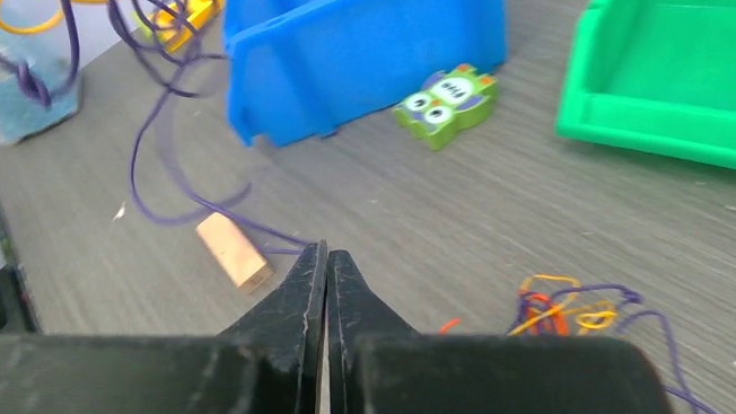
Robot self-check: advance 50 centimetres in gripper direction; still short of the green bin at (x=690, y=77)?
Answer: no
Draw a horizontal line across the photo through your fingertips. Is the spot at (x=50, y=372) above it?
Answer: No.
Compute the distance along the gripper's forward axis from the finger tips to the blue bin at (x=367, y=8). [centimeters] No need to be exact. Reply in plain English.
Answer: The blue bin at (x=367, y=8) is 24 centimetres ahead.
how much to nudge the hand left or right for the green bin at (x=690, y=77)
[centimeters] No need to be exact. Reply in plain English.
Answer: Estimate: 24 centimetres right.
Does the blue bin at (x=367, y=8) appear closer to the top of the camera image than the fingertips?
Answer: Yes.
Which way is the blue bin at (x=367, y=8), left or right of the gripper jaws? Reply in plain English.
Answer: I'm going with right.
